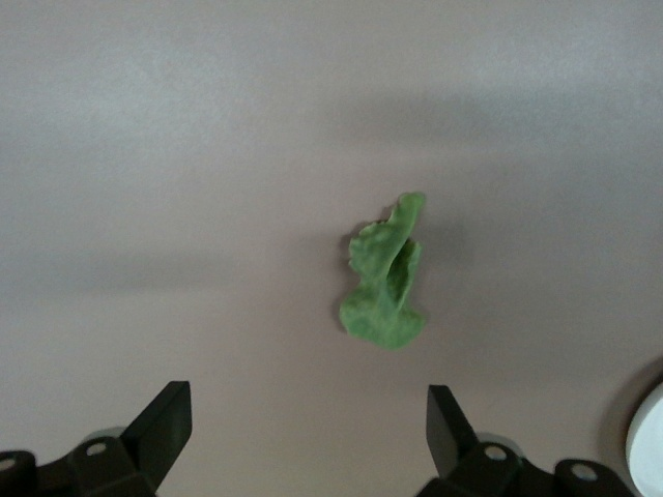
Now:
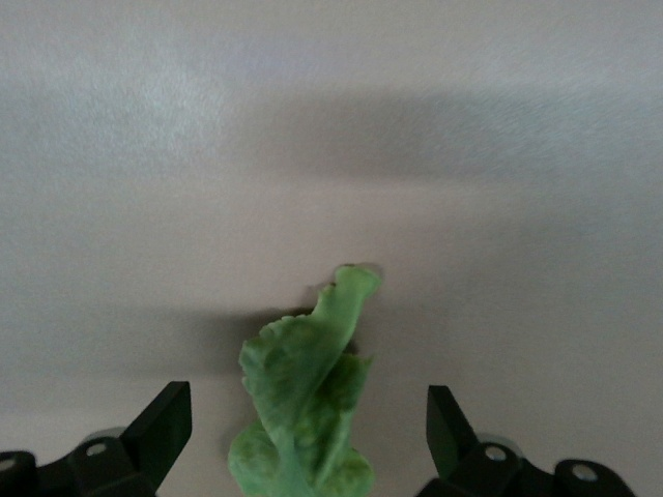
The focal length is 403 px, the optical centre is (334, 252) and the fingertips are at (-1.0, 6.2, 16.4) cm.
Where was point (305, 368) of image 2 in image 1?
[388, 248]
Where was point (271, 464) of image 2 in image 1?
[372, 301]
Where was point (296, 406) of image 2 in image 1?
[384, 268]
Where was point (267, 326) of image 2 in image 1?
[364, 228]
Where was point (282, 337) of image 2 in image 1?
[374, 233]
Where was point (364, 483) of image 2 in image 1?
[419, 322]
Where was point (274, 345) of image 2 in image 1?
[370, 238]
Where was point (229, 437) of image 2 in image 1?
[338, 302]
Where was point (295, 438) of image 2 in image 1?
[386, 284]
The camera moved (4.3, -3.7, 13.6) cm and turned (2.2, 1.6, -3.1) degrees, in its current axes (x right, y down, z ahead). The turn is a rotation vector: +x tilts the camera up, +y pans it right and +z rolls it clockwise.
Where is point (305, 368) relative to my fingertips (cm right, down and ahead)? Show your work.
In image 1: (388, 248)
Lens distortion: small
Corrected for the turn = (388, 248) rotated by (-2.2, -1.6, 3.1) degrees = (376, 266)
Parallax in y = 266 - 368 = -102 px
Pixels from centre = 266 - 252 = 14 px
Depth = (focal length · move down - pixels from centre · move ahead) / parallax = (403 · (-3.7) - 14 · 13.6) / (-102) = (-1491.1 - 190.4) / (-102) = -1681.5 / (-102) = 16.5 cm
Right of the camera = (x - centre x) · depth / focal length = (305 - 334) · 16.5 / 403 = -1.2 cm
Down from the camera = (y - centre y) · depth / focal length = (368 - 252) · 16.5 / 403 = 4.7 cm
From the fingertips = (right, down, depth) - fingertips = (-1.2, 4.7, 16.5) - (-1.0, 6.2, 16.4) = (-0.2, -1.5, 0.1) cm
Between the fingers? maybe
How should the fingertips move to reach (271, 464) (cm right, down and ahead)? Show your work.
In image 1: (372, 301)
Lens distortion: small
Corrected for the turn = (372, 301) rotated by (-2.2, -1.6, 3.1) degrees = (358, 318)
Parallax in y = 318 - 464 = -146 px
Pixels from centre = 318 - 252 = 66 px
Depth = (focal length · move down - pixels from centre · move ahead) / parallax = (403 · (-3.7) - 66 · 13.6) / (-146) = (-1491.1 - 897.6) / (-146) = -2388.7 / (-146) = 16.4 cm
Right of the camera = (x - centre x) · depth / focal length = (271 - 334) · 16.4 / 403 = -2.6 cm
Down from the camera = (y - centre y) · depth / focal length = (464 - 252) · 16.4 / 403 = 8.6 cm
From the fingertips = (right, down, depth) - fingertips = (-2.6, 8.6, 16.4) - (-1.0, 6.2, 16.4) = (-1.6, 2.4, 0.0) cm
Between the fingers? no
